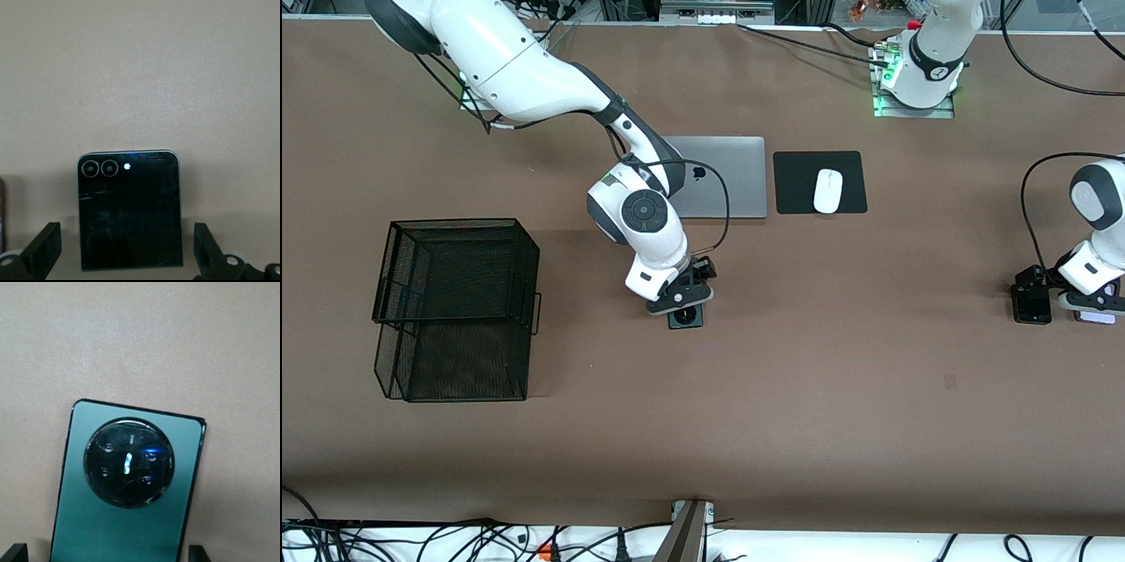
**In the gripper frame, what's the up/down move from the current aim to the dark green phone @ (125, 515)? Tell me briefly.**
Looks like 2.7 centimeters up.

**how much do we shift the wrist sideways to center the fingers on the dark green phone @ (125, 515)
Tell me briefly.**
Maybe 0.9 centimeters to the right.

